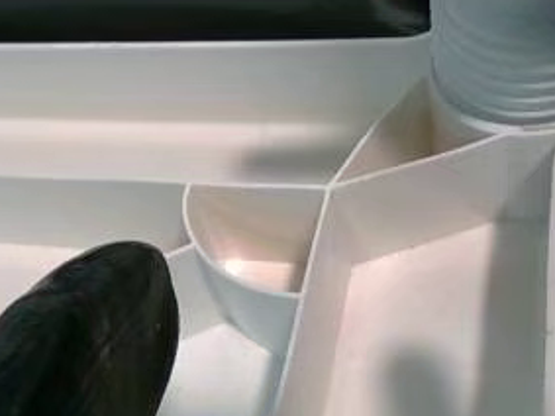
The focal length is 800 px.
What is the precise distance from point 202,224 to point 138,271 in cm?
10.9

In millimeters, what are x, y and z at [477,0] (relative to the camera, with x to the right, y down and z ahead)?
(45, -47, 174)

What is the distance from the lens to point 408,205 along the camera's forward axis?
187 millimetres

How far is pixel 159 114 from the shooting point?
10.24 inches

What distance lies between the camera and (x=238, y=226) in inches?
7.97

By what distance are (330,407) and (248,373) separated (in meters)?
0.022

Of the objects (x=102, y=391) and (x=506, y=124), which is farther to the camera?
(x=506, y=124)

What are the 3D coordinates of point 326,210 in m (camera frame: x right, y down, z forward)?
(0.012, 0.001, 0.186)

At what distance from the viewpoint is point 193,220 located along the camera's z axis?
7.84 inches

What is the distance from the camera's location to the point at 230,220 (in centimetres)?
20.2

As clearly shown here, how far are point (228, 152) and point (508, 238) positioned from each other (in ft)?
0.324

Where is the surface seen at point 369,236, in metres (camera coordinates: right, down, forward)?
(0.023, 0.007, 0.190)

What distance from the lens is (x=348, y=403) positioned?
17.1 centimetres

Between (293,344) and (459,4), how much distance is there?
0.086 m

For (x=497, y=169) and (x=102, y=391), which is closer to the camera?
(x=102, y=391)

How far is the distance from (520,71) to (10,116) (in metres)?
0.182

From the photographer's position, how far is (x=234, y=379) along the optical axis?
0.597 ft

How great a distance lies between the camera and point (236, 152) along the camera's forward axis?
0.248 meters

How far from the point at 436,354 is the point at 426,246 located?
2.8cm

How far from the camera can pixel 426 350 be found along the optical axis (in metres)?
0.175
